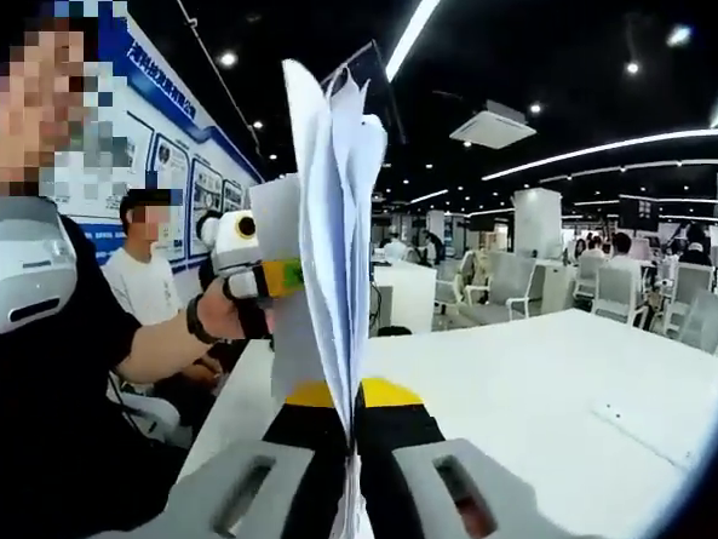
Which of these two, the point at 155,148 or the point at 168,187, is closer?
the point at 155,148

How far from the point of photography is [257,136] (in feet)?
12.728

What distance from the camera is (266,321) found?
285mm

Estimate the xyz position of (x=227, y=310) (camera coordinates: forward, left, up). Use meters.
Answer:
(0.271, 0.155, -0.049)

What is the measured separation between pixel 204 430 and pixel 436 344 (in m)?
0.525

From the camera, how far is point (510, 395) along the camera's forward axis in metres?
0.339

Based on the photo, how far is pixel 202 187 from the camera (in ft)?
8.236

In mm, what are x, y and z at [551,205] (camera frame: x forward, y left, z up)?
(5028, -4940, 1614)

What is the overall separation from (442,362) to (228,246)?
1.481ft

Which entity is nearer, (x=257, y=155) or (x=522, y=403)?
(x=522, y=403)

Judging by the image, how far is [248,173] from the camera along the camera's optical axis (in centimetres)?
435.7

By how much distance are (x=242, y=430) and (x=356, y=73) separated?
35.71 inches

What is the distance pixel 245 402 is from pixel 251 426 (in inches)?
2.41

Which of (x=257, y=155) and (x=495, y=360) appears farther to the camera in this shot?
(x=257, y=155)

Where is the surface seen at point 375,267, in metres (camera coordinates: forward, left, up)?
(2.259, -0.150, 0.021)

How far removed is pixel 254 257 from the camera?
0.273 metres

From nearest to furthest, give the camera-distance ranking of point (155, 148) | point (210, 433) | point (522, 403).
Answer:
1. point (210, 433)
2. point (522, 403)
3. point (155, 148)

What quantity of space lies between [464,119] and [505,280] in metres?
2.207

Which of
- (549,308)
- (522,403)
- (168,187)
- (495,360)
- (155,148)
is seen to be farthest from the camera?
(549,308)

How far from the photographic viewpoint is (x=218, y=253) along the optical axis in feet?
0.829

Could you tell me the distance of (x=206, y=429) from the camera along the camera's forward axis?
25.0 cm

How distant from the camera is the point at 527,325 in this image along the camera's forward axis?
66.5cm

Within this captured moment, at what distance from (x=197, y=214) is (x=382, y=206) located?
3689mm
